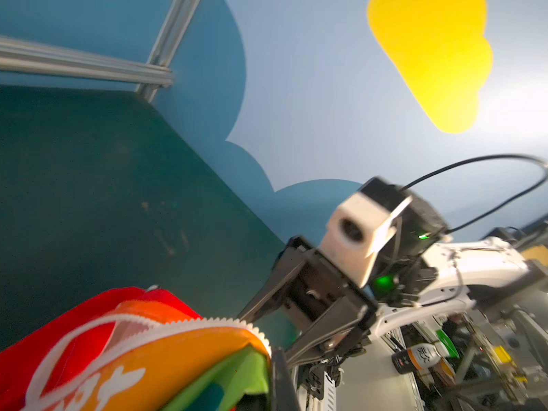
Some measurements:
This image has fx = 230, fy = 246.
In this image, the depth of the point at (x=131, y=90) is roughly 0.635 m.
Out of the point at (x=71, y=293) and the point at (x=10, y=386), closest to the camera is the point at (x=10, y=386).
The point at (x=29, y=331) is at a depth of 0.229 m.
Taking depth into account, the point at (x=131, y=90) and the point at (x=91, y=162) are 0.314 m apart.
The distance from the point at (x=71, y=293) to the point at (x=10, y=386) is 0.100 m.
